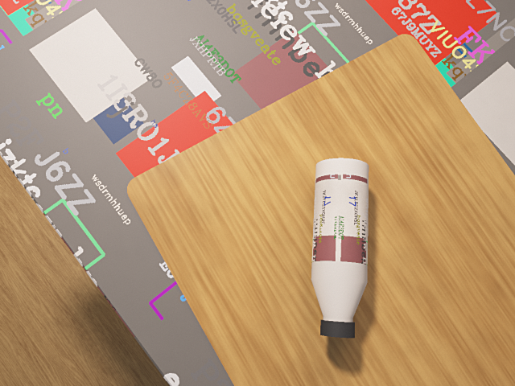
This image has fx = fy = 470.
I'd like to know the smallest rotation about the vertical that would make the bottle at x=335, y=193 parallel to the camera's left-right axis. 86 deg
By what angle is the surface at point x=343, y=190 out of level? 10 deg
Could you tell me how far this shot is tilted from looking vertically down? 14 deg
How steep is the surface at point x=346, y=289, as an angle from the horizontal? 21 deg
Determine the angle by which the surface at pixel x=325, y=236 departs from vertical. 45 deg
